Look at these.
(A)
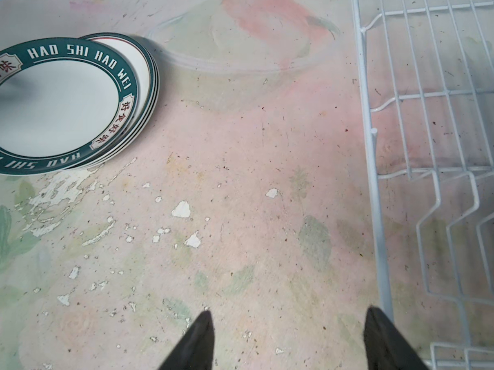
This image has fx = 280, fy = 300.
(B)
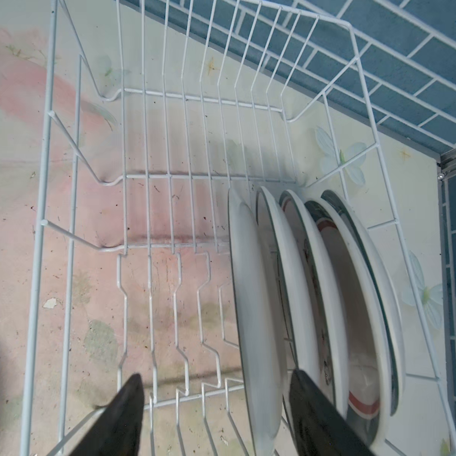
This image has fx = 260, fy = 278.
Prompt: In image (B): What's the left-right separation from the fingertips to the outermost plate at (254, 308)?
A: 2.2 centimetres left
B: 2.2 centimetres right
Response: B

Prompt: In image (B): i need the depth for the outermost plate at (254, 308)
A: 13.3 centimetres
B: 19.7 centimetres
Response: A

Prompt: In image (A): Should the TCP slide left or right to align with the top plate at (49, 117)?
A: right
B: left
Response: B

